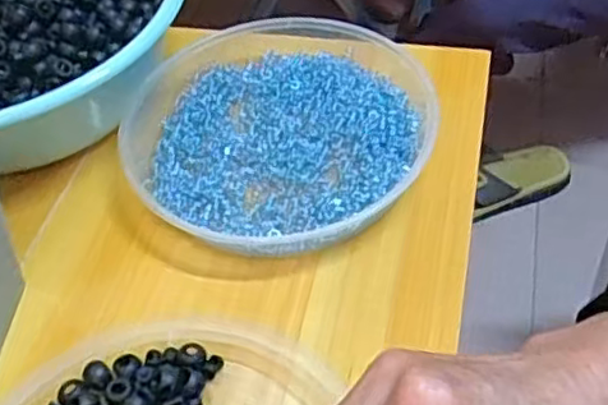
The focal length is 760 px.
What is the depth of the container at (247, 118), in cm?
57.6
